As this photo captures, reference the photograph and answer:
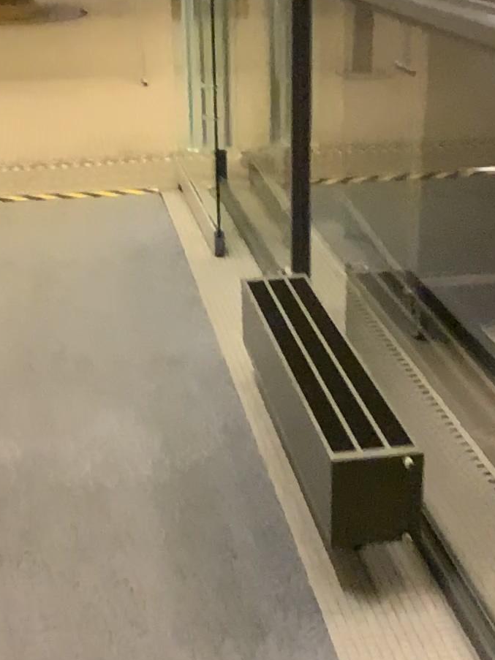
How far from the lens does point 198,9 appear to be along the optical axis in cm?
446

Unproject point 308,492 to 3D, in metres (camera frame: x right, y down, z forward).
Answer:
(0.14, 0.39, 2.78)

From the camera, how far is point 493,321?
385 cm

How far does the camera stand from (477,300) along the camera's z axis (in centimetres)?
404

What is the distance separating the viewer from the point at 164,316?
13.0 feet

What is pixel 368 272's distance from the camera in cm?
368

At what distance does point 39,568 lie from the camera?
8.25ft

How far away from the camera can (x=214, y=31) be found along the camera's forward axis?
4491mm

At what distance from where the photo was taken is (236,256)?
4.51m

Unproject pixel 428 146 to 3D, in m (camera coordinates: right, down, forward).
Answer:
(0.58, -0.58, 3.72)

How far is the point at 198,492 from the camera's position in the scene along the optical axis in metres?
2.82

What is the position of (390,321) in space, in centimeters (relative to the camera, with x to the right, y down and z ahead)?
(41, -2, 333)
